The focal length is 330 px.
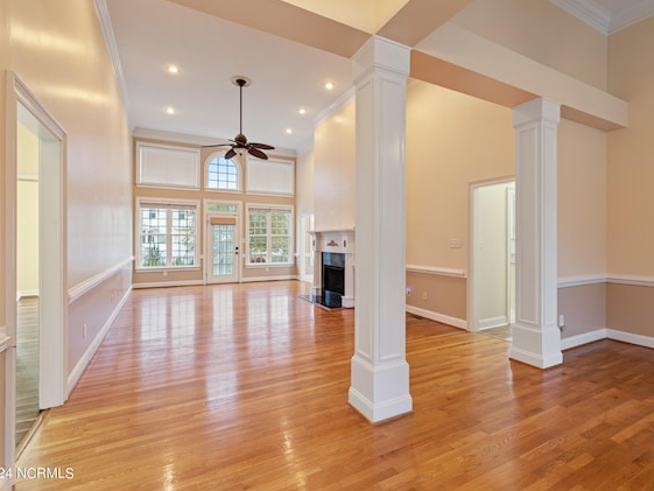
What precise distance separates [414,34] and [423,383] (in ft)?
9.28

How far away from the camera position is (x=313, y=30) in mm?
2314

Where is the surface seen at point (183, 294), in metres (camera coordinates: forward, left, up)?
(7.89, 3.34, -1.15)

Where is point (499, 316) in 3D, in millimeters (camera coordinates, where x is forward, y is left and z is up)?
(4866, -2626, -1080)

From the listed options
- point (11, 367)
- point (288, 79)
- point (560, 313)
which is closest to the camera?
point (11, 367)

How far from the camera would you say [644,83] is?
12.6ft

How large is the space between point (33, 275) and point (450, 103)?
9.27m

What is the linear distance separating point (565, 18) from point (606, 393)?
4.14m

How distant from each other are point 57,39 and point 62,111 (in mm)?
515

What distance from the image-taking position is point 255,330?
4703mm

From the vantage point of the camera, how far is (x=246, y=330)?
4702mm

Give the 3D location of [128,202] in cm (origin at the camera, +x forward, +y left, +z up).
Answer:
(757, 439, 96)

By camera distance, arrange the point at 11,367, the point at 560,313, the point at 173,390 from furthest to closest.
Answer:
the point at 560,313
the point at 173,390
the point at 11,367

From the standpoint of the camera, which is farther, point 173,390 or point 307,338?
point 307,338

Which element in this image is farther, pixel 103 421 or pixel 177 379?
pixel 177 379

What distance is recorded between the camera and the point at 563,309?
3.76 m

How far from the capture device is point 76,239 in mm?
3045

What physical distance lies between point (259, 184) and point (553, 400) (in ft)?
29.9

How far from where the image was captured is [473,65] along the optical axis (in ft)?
8.71

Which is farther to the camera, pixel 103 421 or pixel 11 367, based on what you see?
pixel 103 421

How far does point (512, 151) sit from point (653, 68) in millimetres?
1910

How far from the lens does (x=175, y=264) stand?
9.38 meters

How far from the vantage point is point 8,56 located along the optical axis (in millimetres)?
1807
